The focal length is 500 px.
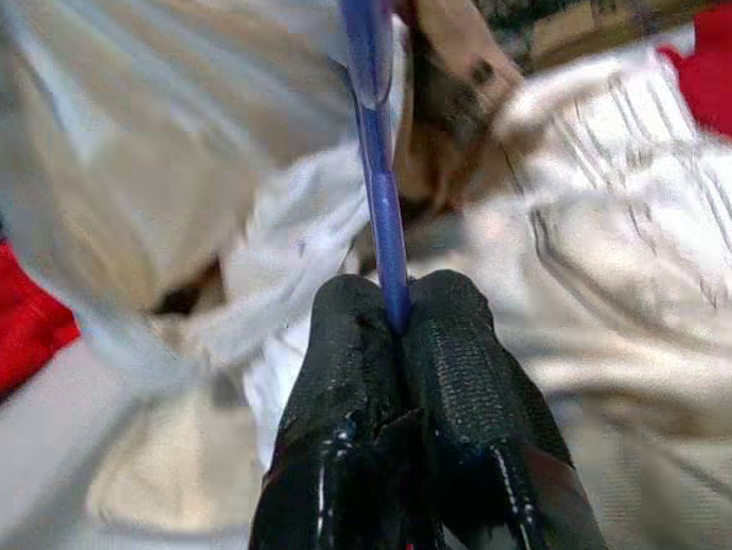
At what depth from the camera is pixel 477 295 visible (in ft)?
0.28

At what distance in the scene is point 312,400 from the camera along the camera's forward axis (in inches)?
2.51

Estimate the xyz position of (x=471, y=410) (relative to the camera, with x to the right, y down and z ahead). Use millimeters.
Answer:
(13, 16, 60)

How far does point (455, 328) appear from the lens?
0.07 m

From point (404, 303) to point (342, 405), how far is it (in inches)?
1.04

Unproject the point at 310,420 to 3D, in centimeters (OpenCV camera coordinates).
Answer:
(-0.7, 1.8, 6.1)

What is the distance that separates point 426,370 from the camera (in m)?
0.07

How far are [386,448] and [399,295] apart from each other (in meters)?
0.03

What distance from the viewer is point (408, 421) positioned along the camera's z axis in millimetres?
65

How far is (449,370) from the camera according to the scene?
2.57 inches

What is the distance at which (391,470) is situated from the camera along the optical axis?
0.200 feet

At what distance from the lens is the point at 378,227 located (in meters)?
0.09

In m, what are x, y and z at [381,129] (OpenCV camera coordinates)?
(0.003, -0.023, 0.080)

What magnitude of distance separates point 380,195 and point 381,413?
0.127ft

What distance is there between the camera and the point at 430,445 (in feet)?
0.20
